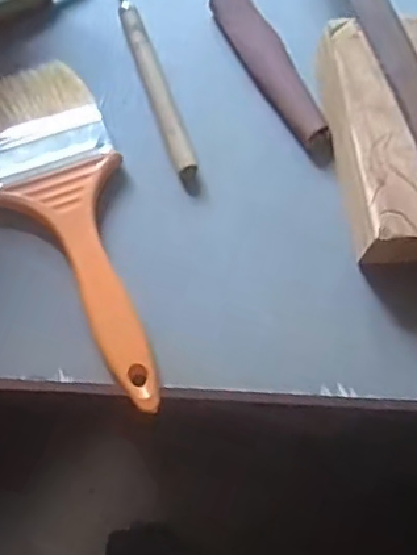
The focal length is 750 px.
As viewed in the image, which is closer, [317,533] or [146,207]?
[146,207]

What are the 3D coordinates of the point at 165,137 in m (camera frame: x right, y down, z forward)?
(-0.022, -0.071, 0.382)

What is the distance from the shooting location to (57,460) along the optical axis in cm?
54.8

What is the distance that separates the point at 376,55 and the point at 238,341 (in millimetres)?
159

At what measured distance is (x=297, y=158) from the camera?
39.1cm

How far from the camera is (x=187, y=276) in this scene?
0.360 meters

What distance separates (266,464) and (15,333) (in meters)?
0.289

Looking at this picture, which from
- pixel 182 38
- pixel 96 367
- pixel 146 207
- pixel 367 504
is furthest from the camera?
pixel 367 504

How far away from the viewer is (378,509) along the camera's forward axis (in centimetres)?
54.3

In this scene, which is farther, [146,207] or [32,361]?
[146,207]

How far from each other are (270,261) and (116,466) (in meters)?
0.260

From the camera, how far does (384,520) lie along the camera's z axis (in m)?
0.539

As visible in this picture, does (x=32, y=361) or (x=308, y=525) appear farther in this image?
(x=308, y=525)

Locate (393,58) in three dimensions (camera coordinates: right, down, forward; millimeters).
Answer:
(91, -108, 381)

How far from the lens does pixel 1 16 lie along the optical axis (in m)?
0.410

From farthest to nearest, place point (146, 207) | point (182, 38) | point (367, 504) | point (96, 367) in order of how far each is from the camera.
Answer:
point (367, 504) > point (182, 38) > point (146, 207) > point (96, 367)

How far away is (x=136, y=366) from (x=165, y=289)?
4.5 cm

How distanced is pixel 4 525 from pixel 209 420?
0.171 meters

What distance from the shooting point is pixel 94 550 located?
1.765 feet

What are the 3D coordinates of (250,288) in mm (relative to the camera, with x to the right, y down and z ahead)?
(20, 6, 362)

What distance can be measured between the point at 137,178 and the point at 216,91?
69mm

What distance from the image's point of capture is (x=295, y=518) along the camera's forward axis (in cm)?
55.6

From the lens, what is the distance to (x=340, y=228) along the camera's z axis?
37.9cm
